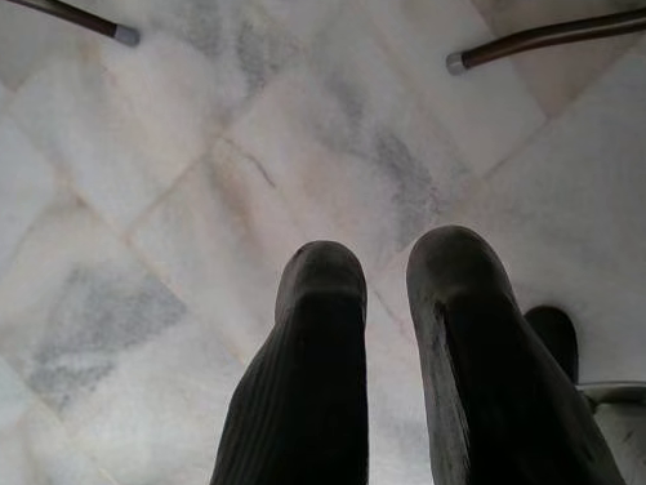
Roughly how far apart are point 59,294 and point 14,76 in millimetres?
332

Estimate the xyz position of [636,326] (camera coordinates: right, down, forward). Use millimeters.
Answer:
(379, 103, 633)

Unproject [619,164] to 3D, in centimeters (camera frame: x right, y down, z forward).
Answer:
(36.2, -9.5, 63.9)

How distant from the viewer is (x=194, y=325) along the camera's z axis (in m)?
0.76

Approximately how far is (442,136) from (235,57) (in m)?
0.30

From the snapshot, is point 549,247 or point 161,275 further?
point 161,275

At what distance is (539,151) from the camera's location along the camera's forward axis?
2.161 feet

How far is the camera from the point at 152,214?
0.77 m

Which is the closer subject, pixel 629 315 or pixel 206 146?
pixel 629 315

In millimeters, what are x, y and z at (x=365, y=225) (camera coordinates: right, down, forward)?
(55, -23, 703)

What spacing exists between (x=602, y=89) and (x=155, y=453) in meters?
0.77

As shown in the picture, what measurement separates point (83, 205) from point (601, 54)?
72.7 cm

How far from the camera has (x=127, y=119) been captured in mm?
777

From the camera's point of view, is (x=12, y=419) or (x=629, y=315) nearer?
(x=629, y=315)

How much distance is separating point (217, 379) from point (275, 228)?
8.84 inches

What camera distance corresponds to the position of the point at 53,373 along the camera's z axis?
0.81 meters

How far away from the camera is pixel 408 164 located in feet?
2.27

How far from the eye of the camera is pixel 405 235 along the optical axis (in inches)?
27.23

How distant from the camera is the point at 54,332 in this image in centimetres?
80.5

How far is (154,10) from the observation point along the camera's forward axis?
774 mm

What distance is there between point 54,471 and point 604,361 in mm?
776
